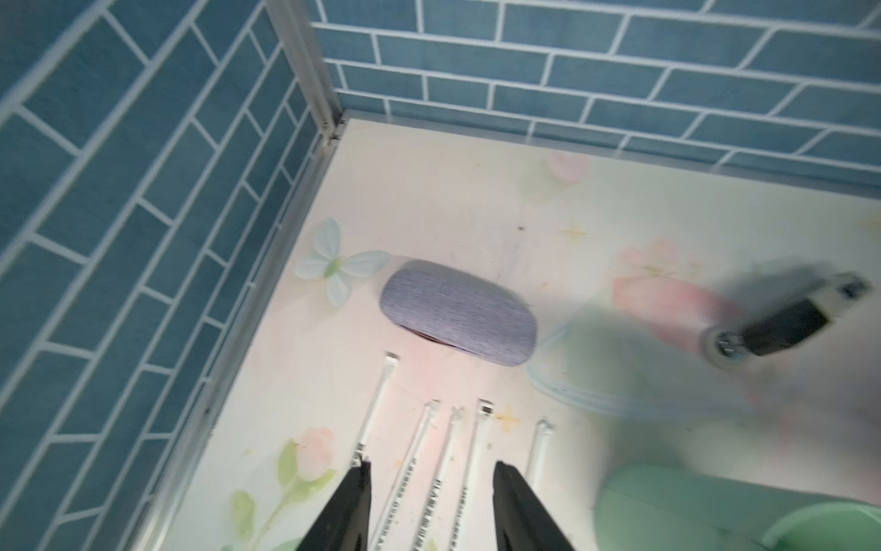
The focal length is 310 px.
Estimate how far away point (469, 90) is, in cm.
41.0
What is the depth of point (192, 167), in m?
0.308
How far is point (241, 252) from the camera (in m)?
0.391
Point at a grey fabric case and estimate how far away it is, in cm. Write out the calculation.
Location: (442, 303)
Opposite edges: (385, 284), (536, 338)
Apparent size = √((536 − 385)² + (338 − 284)²) = 160 px
Actual size ≈ 15.9 cm
Distance from the camera = focal length × actual size / apparent size = 310 × 15.9 / 160 = 30.8 cm
